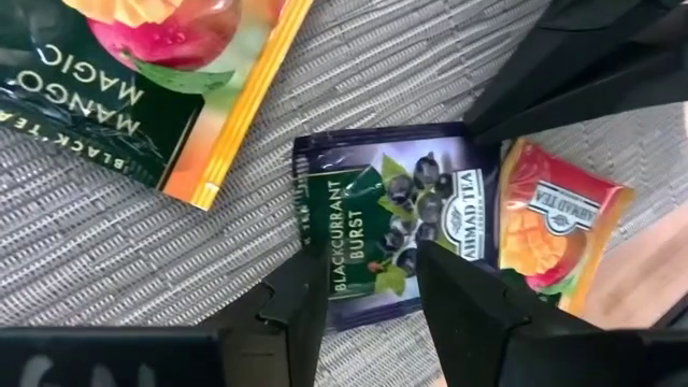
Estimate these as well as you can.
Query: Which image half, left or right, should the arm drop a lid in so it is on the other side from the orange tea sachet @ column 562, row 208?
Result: left
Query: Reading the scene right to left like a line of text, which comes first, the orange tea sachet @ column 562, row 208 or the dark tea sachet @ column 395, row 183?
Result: the orange tea sachet
